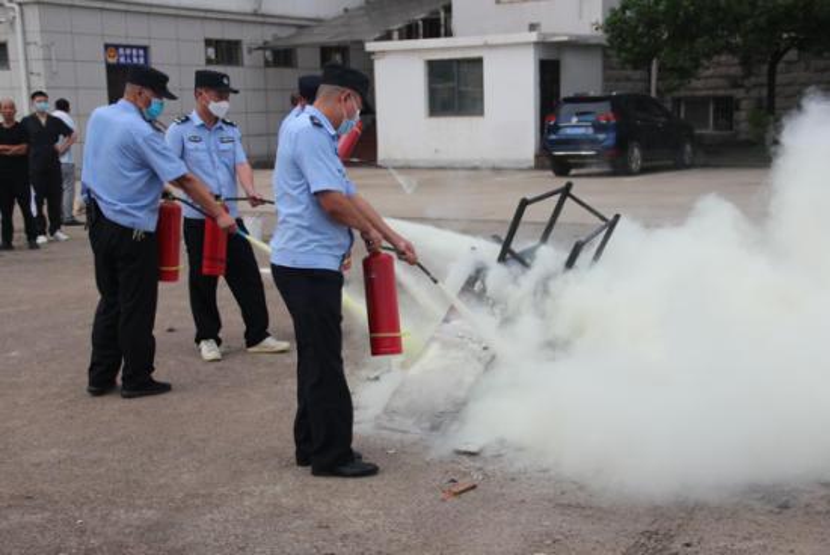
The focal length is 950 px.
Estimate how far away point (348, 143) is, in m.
5.85
